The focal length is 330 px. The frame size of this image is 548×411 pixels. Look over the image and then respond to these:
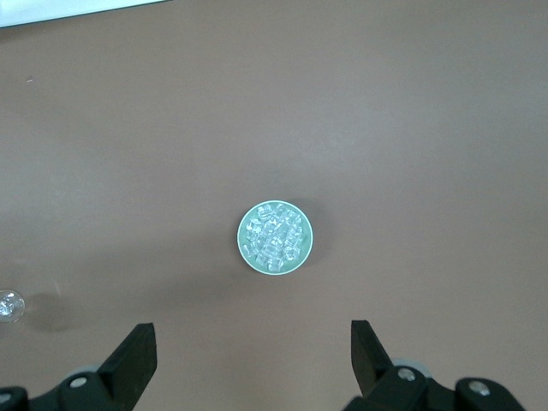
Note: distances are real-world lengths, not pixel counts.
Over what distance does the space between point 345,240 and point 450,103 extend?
12.62 inches

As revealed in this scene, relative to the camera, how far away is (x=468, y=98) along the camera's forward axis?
23.94 inches

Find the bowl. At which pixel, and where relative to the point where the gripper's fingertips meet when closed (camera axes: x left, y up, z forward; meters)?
(243, 243), offset (0.047, -0.006, 0.432)

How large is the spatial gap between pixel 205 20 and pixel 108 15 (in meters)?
0.18

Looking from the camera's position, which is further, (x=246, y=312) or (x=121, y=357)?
(x=246, y=312)

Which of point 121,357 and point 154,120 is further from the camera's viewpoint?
point 154,120

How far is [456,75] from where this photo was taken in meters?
0.60

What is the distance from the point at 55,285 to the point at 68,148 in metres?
0.28

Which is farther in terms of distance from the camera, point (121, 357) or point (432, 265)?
point (432, 265)

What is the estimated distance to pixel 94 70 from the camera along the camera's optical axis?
0.62m

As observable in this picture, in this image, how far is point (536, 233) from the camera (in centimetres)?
62.6

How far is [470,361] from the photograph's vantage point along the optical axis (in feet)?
2.14

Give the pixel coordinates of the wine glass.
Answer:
(10, 306)

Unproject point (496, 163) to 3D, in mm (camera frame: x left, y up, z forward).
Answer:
(-414, 81, 617)

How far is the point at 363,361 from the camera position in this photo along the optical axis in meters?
0.13

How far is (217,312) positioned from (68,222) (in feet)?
1.13

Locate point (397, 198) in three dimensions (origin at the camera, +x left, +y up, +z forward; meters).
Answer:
(-0.231, 0.016, 0.627)

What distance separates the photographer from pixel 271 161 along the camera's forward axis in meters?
0.63

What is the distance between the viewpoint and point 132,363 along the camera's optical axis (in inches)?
4.88
